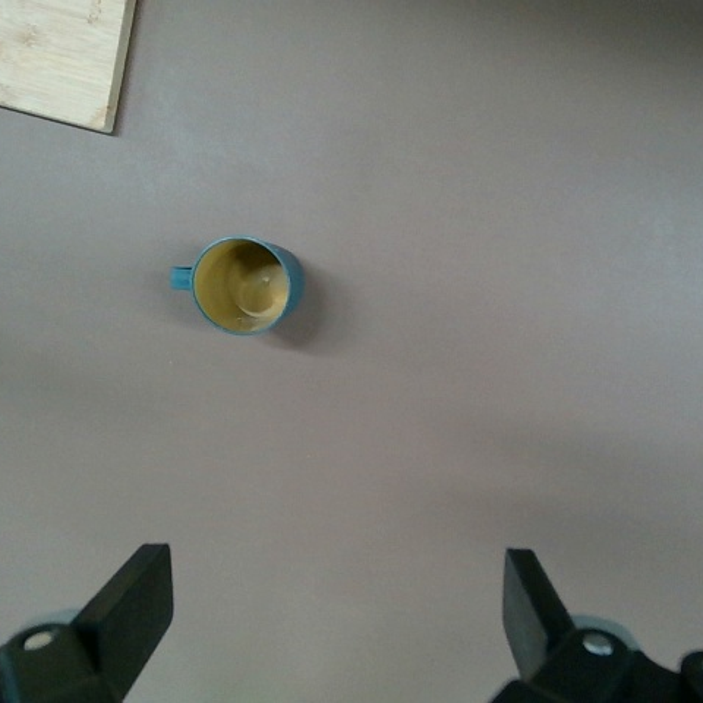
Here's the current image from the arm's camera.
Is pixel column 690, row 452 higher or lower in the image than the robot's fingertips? In the image, pixel column 690, row 452 appears higher than the robot's fingertips.
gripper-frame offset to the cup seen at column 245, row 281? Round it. About 12 centimeters to the left, 8 centimeters up and 40 centimeters forward.
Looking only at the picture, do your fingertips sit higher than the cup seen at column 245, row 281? No.
